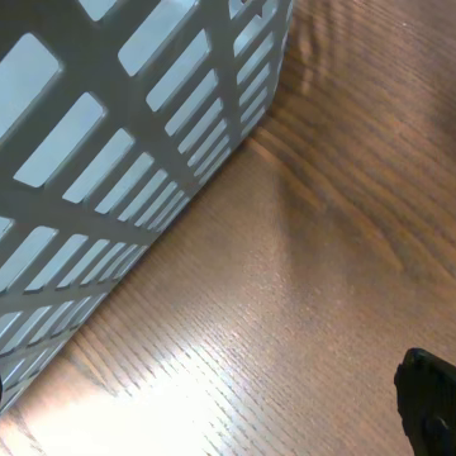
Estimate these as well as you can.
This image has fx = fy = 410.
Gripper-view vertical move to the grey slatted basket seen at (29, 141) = up
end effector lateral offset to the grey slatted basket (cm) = left: 3.3
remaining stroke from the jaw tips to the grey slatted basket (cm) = 1.4
